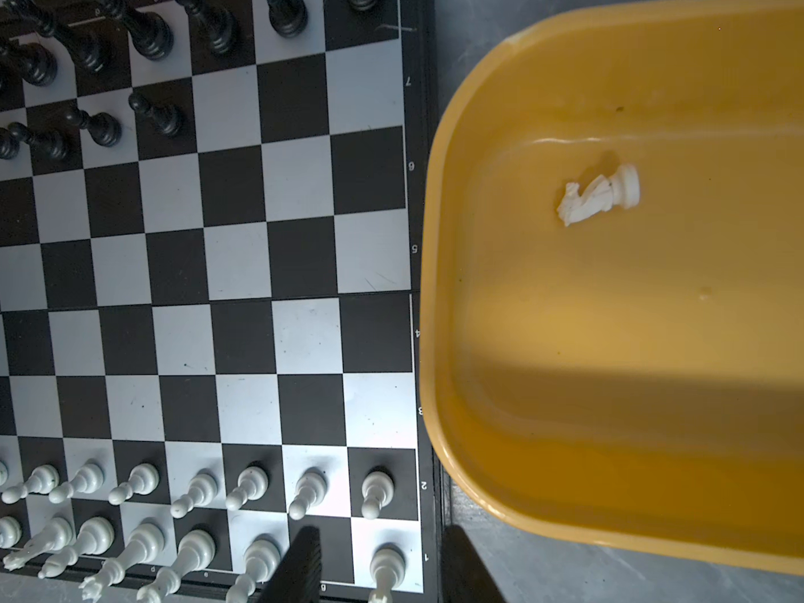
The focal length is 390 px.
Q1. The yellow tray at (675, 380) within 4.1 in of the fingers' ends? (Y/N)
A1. N

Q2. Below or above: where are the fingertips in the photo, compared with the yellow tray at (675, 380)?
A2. below

